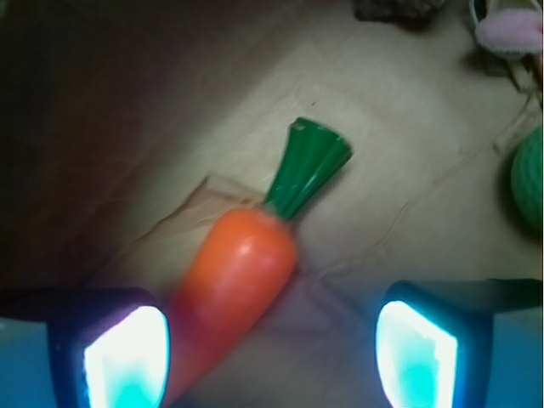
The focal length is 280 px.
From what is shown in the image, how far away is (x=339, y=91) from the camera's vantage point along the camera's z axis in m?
0.103

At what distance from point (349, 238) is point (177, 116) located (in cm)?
8.0

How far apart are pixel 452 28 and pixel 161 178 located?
0.410ft

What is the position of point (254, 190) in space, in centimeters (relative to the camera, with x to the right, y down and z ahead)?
(-0.1, -0.7, 10.7)

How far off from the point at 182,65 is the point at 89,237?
0.256 feet

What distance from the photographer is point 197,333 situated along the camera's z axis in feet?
0.281

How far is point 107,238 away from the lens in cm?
11.2

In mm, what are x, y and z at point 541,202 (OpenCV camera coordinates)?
(84, -2, 74)

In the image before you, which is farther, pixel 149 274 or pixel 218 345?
pixel 149 274

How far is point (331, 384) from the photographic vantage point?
0.100 m

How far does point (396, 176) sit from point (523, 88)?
5.8 centimetres

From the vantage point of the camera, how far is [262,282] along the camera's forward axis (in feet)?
0.267

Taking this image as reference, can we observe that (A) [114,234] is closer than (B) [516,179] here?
No

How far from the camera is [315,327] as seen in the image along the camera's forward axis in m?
0.102

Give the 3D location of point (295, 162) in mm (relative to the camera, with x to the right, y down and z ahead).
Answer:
(11, -14, 86)

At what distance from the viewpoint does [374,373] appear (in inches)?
3.84

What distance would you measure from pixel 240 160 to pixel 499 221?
9.6cm

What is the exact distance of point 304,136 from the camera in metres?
0.084

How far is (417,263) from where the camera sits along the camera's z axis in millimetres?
97

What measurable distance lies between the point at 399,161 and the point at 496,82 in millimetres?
47
